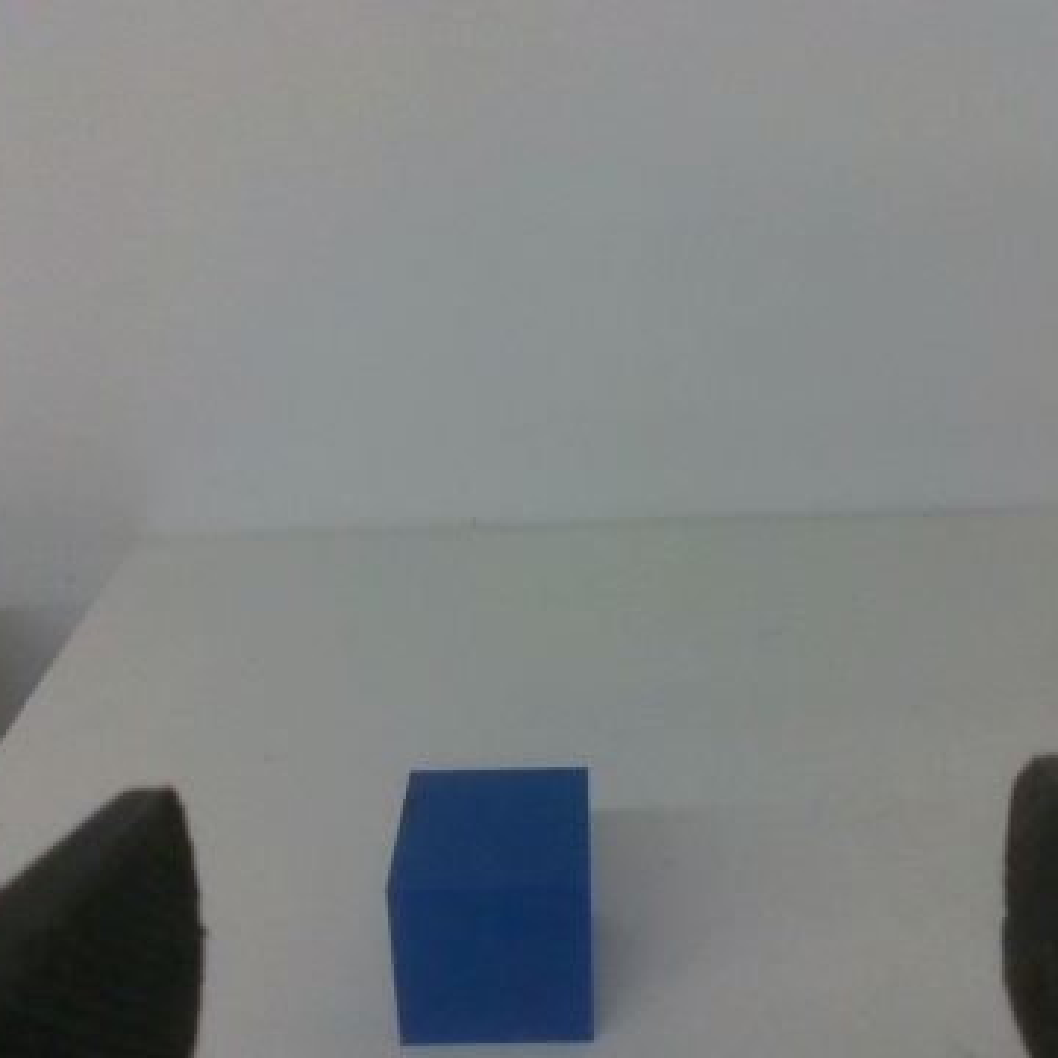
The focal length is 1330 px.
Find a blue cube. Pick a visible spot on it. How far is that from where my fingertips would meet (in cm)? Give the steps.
Where the fingertips would meet: pixel (612, 874), depth ~ 11.9 cm
Blue cube: pixel (489, 880), depth ~ 31.9 cm
Forward = object depth - fingertip depth = 31.9 - 11.9 = 20.0 cm
Right of the fingertips ~ -2.3 cm
Down from the fingertips ~ 5.3 cm
Straight-line distance = sqrt(forward**2 + right**2 + down**2) = sqrt(20.0**2 + (-2.3)**2 + 5.3**2) = 20.8 cm
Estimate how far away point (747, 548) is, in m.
0.622
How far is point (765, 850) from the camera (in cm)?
41.9
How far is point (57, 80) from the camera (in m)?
0.560
